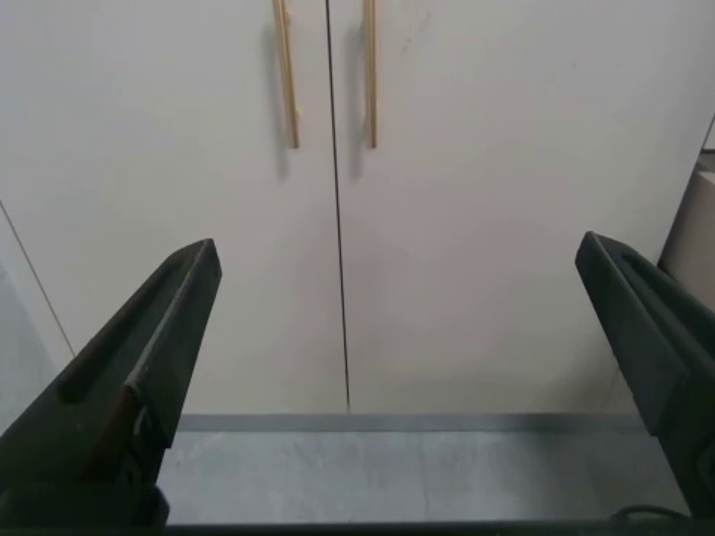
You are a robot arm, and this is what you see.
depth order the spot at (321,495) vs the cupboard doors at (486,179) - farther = The spot at (321,495).
